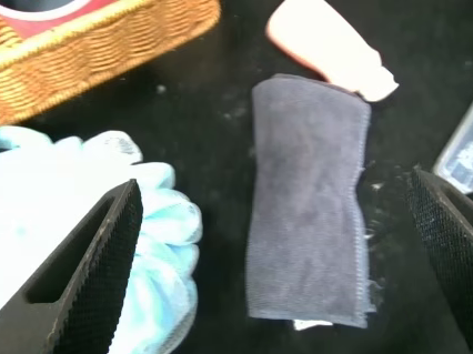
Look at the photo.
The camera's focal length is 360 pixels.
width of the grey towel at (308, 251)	0.078 m
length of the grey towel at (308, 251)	0.172 m
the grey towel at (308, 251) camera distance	0.252 m
